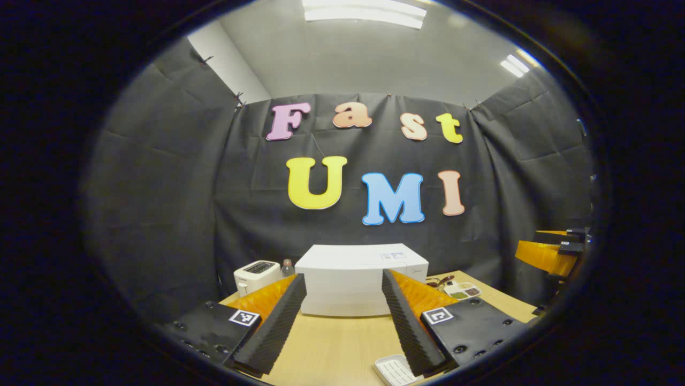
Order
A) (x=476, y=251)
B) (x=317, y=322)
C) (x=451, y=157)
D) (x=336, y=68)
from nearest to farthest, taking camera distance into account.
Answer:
(x=317, y=322) → (x=476, y=251) → (x=451, y=157) → (x=336, y=68)

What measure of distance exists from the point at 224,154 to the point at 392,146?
1199 mm

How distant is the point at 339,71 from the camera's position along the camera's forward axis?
6.560 ft

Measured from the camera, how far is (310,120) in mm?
1107

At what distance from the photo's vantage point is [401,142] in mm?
1054

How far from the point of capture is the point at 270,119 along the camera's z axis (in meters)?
1.124

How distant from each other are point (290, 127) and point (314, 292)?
115.6 cm

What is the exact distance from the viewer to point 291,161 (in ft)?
3.300

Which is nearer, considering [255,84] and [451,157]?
[451,157]

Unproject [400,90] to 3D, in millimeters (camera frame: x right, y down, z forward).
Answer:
(947, -1967, 2220)

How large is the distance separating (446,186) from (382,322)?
0.954 meters

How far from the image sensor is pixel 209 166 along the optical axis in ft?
2.789

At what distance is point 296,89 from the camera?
7.920 ft

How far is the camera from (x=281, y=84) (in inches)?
89.23

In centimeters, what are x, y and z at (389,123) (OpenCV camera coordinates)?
(33.3, -58.5, 109.4)

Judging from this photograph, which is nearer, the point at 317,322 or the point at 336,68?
the point at 317,322

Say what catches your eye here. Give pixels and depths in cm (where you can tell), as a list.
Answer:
- bench (342, 342)
- small white ribbed tray (394, 370)
- white toaster (257, 274): 57.2 cm
- small bottle (288, 265): 65.8 cm
- microwave oven (362, 278): 49.1 cm

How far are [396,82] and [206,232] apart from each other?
10.235ft
